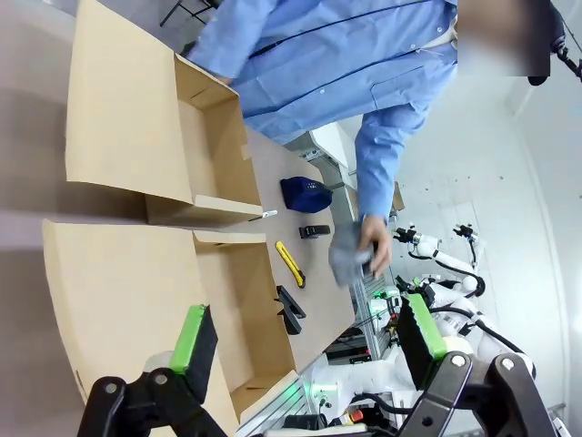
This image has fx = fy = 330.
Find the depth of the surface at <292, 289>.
0.770 meters
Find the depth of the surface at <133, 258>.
0.273 meters
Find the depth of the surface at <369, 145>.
0.854 meters
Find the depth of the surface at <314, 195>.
0.886 meters
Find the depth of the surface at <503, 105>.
3.046 meters
